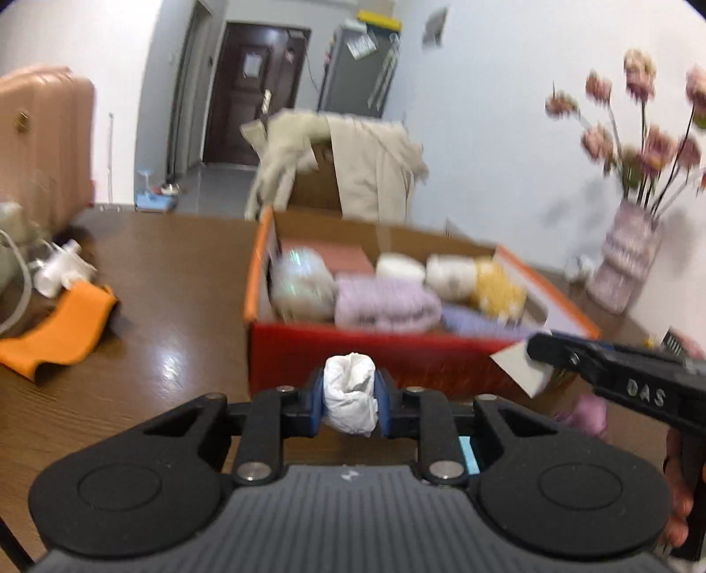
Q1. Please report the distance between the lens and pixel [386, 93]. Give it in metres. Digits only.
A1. 2.507

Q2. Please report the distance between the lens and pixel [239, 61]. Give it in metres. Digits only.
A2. 3.399

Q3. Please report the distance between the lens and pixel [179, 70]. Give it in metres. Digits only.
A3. 2.405

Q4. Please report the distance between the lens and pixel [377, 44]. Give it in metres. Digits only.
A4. 2.241

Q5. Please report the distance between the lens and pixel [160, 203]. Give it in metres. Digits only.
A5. 2.253

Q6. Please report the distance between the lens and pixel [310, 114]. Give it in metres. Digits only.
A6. 0.931

